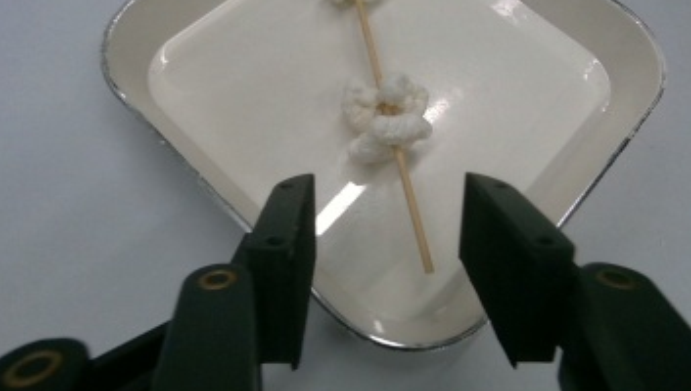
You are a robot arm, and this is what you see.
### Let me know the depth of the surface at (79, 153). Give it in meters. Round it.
0.14

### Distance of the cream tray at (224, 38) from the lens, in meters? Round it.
0.16

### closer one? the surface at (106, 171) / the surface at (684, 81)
surface at (106, 171)

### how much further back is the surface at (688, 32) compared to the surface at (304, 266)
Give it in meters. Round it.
0.10

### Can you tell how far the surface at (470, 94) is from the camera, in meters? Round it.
0.15

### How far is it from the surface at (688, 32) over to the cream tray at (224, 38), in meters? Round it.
0.19

